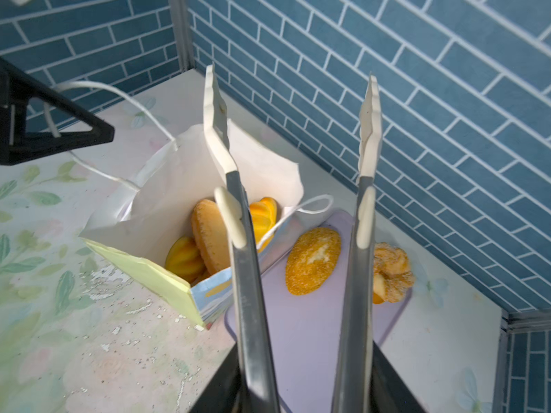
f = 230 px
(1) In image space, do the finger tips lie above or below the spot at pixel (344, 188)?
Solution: The finger tips appear below the spot at pixel (344, 188) in the photo.
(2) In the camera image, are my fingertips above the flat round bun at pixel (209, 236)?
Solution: No.
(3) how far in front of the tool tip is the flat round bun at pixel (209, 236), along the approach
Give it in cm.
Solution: Something like 26 centimetres.
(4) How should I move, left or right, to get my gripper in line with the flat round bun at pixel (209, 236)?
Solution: The answer is left.
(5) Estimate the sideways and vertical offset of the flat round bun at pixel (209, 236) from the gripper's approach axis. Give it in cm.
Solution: The gripper should go 14 centimetres to the left and 11 centimetres down.
